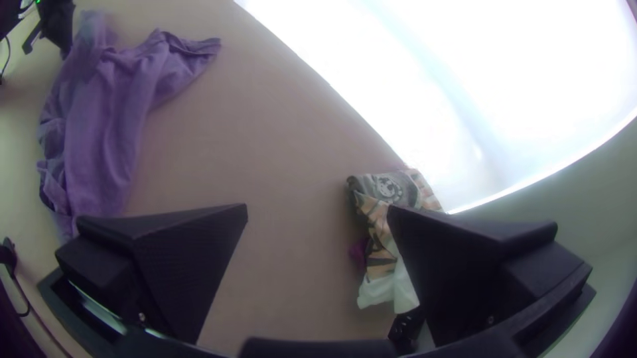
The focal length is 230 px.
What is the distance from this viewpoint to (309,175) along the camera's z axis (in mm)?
390

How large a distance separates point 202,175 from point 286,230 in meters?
0.148

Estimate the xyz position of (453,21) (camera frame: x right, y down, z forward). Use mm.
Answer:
(364, -354, 464)

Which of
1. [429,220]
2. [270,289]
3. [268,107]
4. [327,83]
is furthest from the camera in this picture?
[327,83]

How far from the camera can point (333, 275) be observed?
33.1 centimetres

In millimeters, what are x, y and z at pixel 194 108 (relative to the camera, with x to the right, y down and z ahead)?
(-198, -70, 321)

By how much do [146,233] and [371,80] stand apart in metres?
0.736

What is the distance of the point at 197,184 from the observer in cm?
28.1

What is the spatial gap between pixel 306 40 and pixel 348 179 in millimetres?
543

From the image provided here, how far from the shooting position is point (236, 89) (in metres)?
0.380

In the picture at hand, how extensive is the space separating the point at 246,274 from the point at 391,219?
24.9cm

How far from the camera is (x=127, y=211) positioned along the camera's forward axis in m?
0.209

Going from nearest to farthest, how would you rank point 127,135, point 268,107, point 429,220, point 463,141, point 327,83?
point 429,220 → point 127,135 → point 268,107 → point 327,83 → point 463,141

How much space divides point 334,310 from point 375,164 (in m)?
0.315

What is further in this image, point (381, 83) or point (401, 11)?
point (381, 83)

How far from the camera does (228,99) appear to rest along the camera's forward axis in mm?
363

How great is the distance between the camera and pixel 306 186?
378 millimetres

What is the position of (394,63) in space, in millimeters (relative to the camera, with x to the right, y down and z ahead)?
(229, -268, 632)

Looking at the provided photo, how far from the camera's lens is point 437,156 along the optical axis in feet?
2.379

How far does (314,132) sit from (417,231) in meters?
0.367

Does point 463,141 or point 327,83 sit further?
point 463,141

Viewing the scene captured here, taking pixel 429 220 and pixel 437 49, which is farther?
pixel 437 49

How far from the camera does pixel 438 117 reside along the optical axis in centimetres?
64.8
